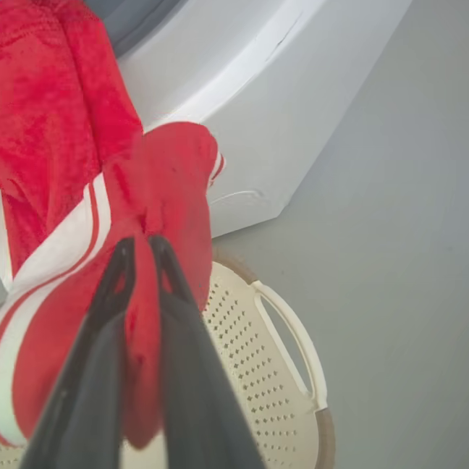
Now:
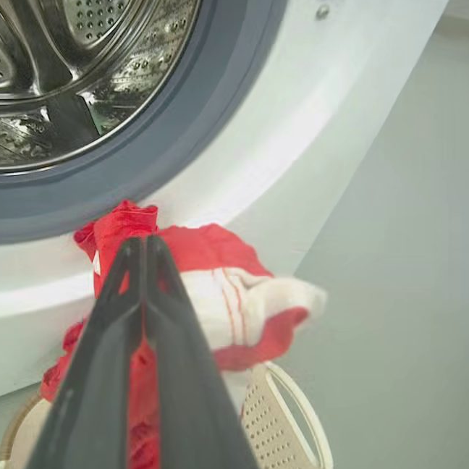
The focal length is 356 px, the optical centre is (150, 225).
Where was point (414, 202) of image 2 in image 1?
[426, 130]
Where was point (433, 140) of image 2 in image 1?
[452, 66]
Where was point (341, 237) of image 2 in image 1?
[344, 164]
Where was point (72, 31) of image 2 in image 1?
out of view
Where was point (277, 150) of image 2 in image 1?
[290, 6]
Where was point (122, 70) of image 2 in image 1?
out of view
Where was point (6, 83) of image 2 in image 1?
out of view
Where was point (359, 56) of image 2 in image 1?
out of view
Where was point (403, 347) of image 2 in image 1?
[403, 280]
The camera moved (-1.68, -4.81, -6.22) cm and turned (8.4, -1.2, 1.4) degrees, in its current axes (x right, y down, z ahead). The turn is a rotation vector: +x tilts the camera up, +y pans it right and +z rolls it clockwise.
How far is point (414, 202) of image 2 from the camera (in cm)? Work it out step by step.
In image 1: (426, 130)
Lens distortion: too large to triangulate
Depth by eye ≈ 73.6 cm
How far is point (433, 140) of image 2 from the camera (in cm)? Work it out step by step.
In image 1: (452, 66)
Lens distortion: too large to triangulate
Depth by eye ≈ 85.6 cm
